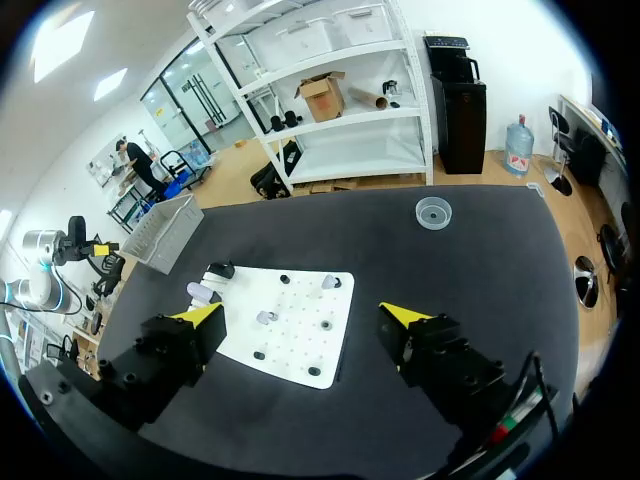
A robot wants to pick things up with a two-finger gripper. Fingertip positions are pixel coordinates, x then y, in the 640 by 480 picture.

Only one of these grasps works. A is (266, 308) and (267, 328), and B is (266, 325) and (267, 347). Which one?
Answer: A

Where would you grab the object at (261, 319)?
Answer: [[267, 329], [268, 307]]

